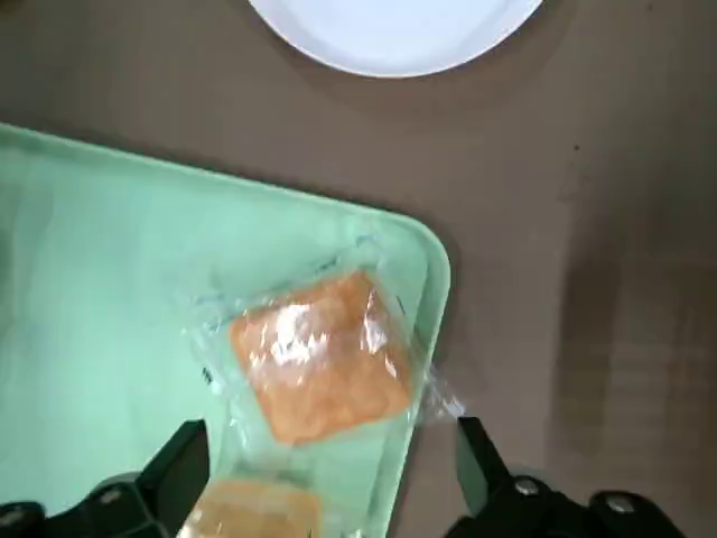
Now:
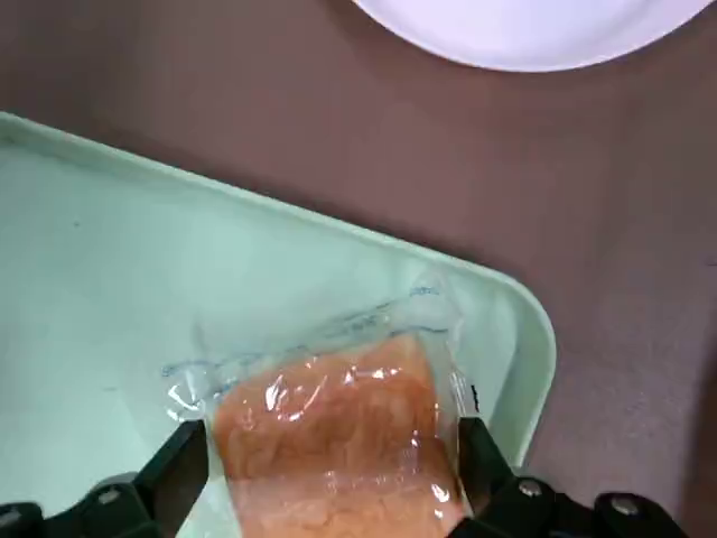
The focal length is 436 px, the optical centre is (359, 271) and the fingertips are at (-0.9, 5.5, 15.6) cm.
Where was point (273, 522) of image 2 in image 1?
[271, 387]
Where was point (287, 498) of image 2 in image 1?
[280, 372]
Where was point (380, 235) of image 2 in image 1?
[325, 198]
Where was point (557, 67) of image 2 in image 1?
[432, 70]
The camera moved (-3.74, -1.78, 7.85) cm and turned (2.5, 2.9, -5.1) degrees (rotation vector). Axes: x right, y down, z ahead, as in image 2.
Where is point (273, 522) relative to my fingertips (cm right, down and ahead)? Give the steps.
Same point in image 1: (271, 387)
Lens distortion: small
With the camera's turn undone = (271, 387) rotated by (-2.5, -2.9, 5.1) degrees = (235, 400)
Shift in y = 400 - 522 = -122 px
Pixels from centre = 400 - 271 = 129 px
Depth = (focal length · move down - pixels from centre · move ahead) / shift = (436 · (-1.78) - 129 · 7.85) / (-122) = (-776.08 - 1012.65) / (-122) = -1788.73 / (-122) = 14.7 cm
Right of the camera = (x - centre x) · depth / focal length = (273 - 359) · 14.7 / 436 = -2.9 cm
Down from the camera = (y - centre y) · depth / focal length = (522 - 271) · 14.7 / 436 = 8.5 cm
Offset = (right, down, depth) - fingertips = (-2.9, 8.5, 14.7) - (-0.9, 5.5, 15.6) = (-2.0, 3.0, -0.9) cm
Is that point where the fingertips would close? no
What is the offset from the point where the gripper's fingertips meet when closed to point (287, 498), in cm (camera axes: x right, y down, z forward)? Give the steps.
Same point in image 1: (280, 372)
Lens distortion: small
With the camera's turn undone = (280, 372) rotated by (-2.5, -2.9, 5.1) degrees = (246, 385)
Shift in y = 385 - 498 = -113 px
Pixels from centre = 385 - 271 = 114 px
Depth = (focal length · move down - pixels from centre · move ahead) / shift = (436 · (-1.78) - 114 · 7.85) / (-113) = (-776.08 - 894.9) / (-113) = -1670.98 / (-113) = 14.8 cm
Right of the camera = (x - centre x) · depth / focal length = (287 - 359) · 14.8 / 436 = -2.4 cm
Down from the camera = (y - centre y) · depth / focal length = (498 - 271) · 14.8 / 436 = 7.7 cm
Offset = (right, down, depth) - fingertips = (-2.4, 7.7, 14.8) - (-0.9, 5.5, 15.6) = (-1.5, 2.2, -0.8) cm
Is that point where the fingertips would close? no
